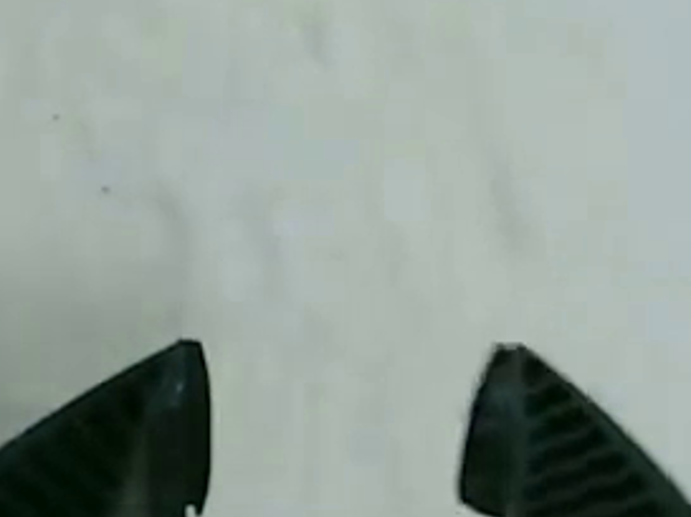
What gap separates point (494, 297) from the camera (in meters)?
0.194

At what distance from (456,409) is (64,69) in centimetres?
8.7

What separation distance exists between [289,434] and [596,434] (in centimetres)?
7.9

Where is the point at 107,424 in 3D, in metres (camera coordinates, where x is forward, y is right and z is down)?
(0.117, -0.025, 0.017)

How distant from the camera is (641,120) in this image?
201mm

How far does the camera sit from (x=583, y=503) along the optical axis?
0.107m

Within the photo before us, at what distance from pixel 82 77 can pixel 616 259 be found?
0.315 ft

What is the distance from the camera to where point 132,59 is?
0.631ft

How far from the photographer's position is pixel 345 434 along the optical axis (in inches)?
7.42

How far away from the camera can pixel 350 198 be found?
193 mm

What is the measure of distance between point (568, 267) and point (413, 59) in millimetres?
44

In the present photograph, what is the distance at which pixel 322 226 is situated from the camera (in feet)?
0.630

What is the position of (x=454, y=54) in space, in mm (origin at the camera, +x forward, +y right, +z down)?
(199, 19, -36)

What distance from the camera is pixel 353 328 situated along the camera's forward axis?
19.1cm

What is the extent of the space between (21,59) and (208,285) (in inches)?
1.97

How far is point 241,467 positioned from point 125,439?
0.241ft

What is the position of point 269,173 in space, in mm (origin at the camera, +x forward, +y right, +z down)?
(192, -13, -14)

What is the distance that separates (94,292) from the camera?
187mm
